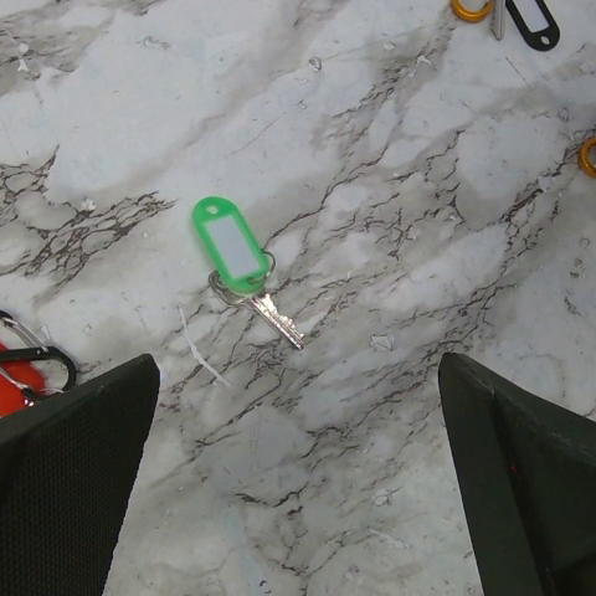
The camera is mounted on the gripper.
Counting objects from the left edge of the photo, would the green key tag at (236, 253) be counted before the black carabiner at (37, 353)?
A: no B: yes
A
Rotate the picture 90 degrees clockwise. Does the green key tag at (236, 253) end up above or below the black carabiner?
A: below B: above
A
Scanning this photo from top to bottom, which do you reach first, the black carabiner or the green key tag at (236, 253)?
A: the black carabiner B: the green key tag
B
